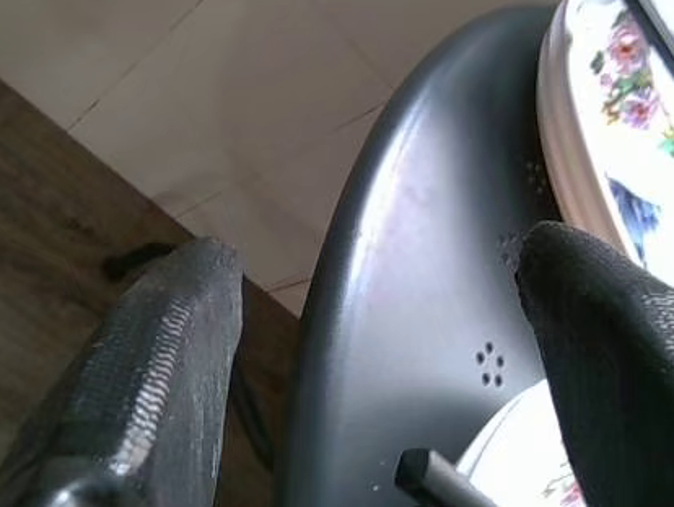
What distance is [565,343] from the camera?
0.087 meters

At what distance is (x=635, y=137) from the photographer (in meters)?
0.296

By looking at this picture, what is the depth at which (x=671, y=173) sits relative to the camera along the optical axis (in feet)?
1.000

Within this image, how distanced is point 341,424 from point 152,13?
23.91 inches

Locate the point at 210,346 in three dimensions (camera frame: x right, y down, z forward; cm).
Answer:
(-1.5, 1.1, 8.1)

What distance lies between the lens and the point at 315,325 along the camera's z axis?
0.192 metres

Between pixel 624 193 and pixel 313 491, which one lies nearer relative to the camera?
pixel 313 491

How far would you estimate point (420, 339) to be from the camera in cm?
21.3

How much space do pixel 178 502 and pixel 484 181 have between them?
8.32 inches

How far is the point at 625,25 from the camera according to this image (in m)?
0.283

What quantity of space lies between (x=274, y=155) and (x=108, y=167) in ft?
0.862

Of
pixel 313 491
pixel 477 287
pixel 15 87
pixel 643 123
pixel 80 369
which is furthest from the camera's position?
pixel 15 87

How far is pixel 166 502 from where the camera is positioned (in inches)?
2.48

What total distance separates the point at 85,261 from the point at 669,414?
86.6 cm

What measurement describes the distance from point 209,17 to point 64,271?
1.291 ft

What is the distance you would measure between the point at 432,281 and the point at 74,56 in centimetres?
71.1

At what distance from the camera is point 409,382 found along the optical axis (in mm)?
205

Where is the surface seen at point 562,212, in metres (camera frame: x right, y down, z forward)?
(0.099, -0.018, 0.290)

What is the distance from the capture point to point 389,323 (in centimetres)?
20.5

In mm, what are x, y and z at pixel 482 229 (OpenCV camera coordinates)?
(55, -9, 250)

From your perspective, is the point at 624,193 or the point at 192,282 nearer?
the point at 192,282

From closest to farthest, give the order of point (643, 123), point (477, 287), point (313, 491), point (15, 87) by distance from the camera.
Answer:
point (313, 491) → point (477, 287) → point (643, 123) → point (15, 87)

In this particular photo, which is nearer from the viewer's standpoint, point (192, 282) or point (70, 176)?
point (192, 282)
